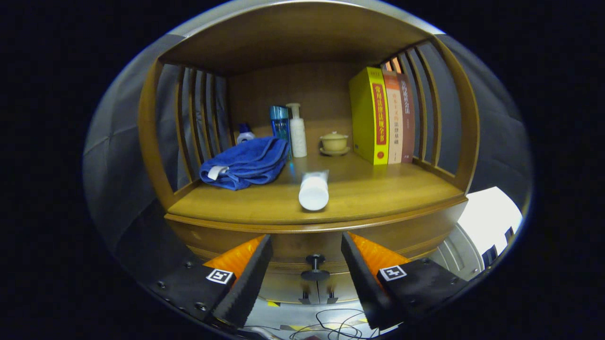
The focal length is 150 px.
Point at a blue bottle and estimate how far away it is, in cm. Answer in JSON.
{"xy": [280, 124], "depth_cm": 44.2}
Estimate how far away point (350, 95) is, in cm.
43.6
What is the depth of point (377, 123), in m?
0.31
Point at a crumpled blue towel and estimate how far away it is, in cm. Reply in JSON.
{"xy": [245, 163], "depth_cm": 28.7}
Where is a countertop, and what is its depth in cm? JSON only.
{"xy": [378, 195], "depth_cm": 21.4}
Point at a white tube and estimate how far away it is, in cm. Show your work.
Position in the image: (314, 191)
Edge pixels: (299, 191), (328, 190)
Size in pixels = sqrt((328 - 299)**2 + (191 - 190)**2) = 29 px
Real size ~ 3.4 cm
Distance from the camera = focal length * real size / size in pixels = 150 * 3.4 / 29 = 17.6 cm
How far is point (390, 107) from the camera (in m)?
0.28
